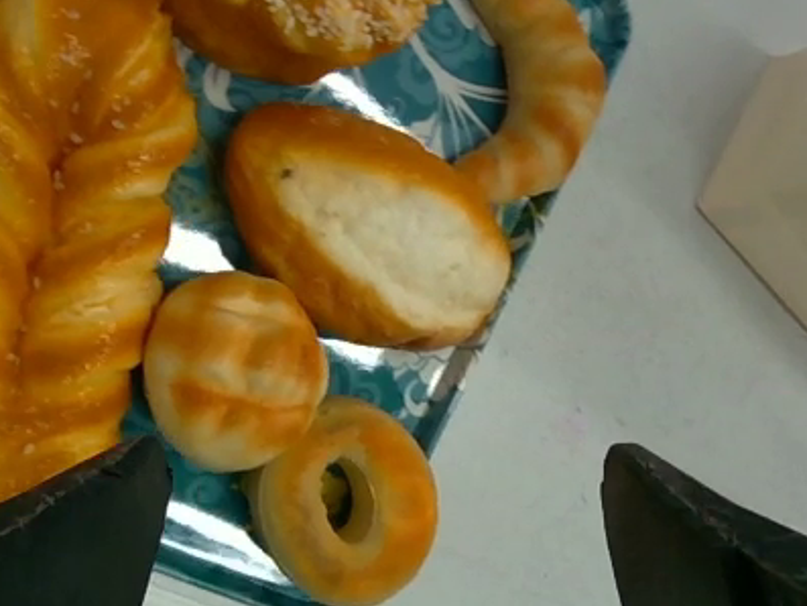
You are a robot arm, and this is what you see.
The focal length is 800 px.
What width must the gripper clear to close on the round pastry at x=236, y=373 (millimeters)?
The round pastry at x=236, y=373: about 72 mm.
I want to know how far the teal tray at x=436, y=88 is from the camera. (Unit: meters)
That's 0.402 m.
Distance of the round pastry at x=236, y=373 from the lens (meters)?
Maybe 0.307 m.
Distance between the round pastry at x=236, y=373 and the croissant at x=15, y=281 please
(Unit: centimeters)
Roughly 8.6 cm in a straight line.
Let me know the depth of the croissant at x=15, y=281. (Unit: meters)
Its depth is about 0.288 m.
